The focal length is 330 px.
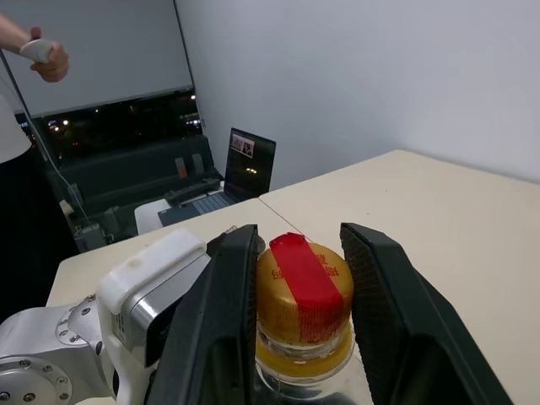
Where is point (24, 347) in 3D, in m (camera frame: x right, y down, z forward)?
(-0.137, 0.082, 0.188)

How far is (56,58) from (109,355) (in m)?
0.90

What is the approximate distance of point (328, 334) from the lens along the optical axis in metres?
0.09

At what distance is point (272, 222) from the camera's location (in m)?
0.60

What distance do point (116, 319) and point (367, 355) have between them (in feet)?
0.29

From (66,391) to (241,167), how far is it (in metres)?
0.86

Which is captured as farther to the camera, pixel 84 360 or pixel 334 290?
pixel 84 360

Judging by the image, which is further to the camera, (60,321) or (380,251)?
(60,321)

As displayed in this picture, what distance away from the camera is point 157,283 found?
12.4 centimetres

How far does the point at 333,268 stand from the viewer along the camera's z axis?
0.277 ft

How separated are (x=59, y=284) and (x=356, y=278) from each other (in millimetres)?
607

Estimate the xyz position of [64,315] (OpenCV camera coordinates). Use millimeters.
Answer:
(-125, 70, 205)

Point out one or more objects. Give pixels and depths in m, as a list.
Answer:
- yellow cap (304, 295): 0.078 m
- laptop (245, 164): 1.012 m

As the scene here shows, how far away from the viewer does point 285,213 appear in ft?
2.03

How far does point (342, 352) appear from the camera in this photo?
0.305 ft

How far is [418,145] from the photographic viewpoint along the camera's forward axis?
766mm

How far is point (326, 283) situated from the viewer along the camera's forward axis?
0.08 meters

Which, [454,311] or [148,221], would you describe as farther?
[148,221]
